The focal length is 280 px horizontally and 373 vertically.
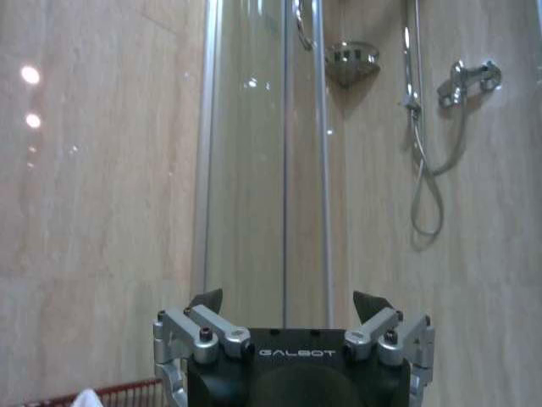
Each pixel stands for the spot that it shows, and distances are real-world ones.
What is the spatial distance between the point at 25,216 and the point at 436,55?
4.874ft

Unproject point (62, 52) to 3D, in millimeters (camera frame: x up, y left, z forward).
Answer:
(281, 526, 678)

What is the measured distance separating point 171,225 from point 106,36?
42.5 cm

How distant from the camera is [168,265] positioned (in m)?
0.79

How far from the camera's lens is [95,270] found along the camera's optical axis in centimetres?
67.4

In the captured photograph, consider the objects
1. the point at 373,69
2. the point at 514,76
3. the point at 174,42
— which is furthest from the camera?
the point at 373,69

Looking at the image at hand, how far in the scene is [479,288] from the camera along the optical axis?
0.98 meters

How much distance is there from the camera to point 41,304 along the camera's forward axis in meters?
0.60

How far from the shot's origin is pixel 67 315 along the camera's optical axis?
24.80 inches

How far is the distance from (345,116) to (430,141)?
1.499ft

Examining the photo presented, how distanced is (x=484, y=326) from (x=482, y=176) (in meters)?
0.41

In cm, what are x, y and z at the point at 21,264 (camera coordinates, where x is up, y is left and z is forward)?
(-9.7, 54.6, 59.0)

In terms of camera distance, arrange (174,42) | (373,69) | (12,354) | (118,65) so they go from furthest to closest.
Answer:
(373,69)
(174,42)
(118,65)
(12,354)

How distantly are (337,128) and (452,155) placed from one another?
54.1 centimetres

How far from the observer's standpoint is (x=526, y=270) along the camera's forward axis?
2.964ft

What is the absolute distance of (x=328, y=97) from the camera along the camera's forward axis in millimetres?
1399

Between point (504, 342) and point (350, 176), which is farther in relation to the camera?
point (350, 176)

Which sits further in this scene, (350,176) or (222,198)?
(350,176)

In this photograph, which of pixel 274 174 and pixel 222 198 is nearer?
pixel 274 174

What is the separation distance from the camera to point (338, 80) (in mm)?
1486

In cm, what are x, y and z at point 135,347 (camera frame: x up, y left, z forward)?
(-27.8, 36.2, 71.3)

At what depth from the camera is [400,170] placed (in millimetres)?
1248

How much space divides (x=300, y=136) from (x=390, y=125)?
0.87 metres
